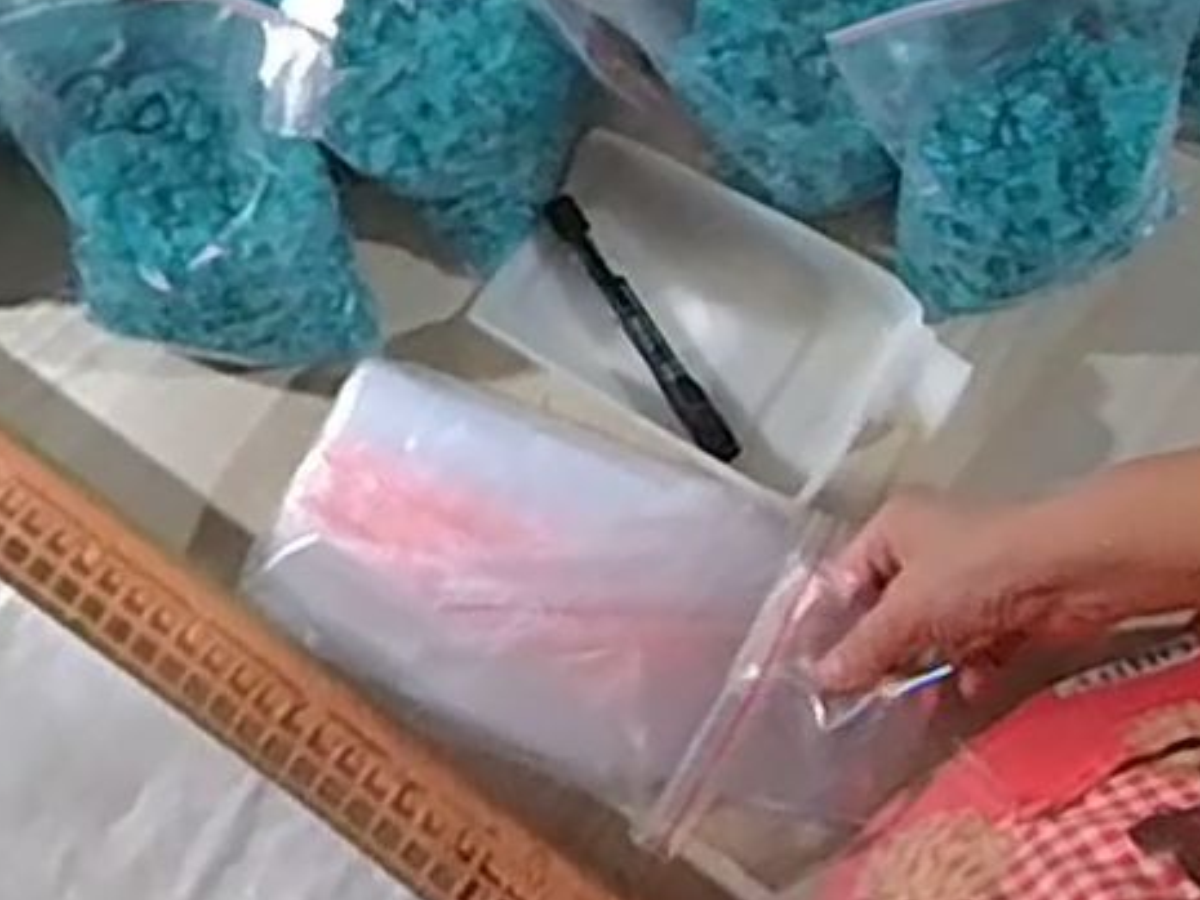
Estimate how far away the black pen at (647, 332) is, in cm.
70.0
